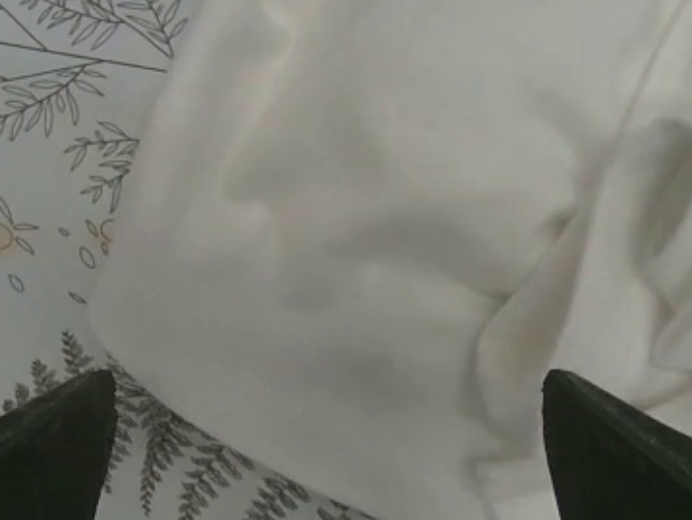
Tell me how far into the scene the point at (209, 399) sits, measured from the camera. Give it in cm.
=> That's 21.8 cm.
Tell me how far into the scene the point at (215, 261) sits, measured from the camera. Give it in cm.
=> That's 22.2 cm.
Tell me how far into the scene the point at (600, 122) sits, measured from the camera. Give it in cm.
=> That's 19.7 cm.
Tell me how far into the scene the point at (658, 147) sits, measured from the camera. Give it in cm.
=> That's 18.8 cm.
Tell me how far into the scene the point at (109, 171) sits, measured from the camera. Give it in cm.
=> That's 22.2 cm.
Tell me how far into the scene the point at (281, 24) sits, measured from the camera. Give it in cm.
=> That's 22.7 cm.
